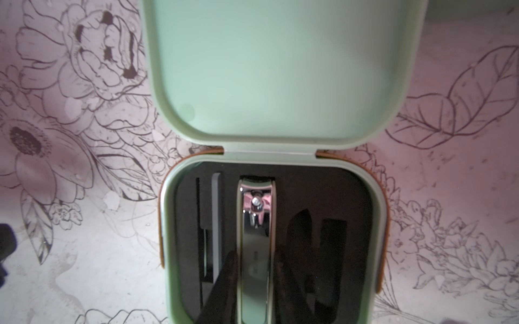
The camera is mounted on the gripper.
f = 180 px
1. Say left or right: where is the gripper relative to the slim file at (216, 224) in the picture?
Right.
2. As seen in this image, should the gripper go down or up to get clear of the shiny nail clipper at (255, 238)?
Down.
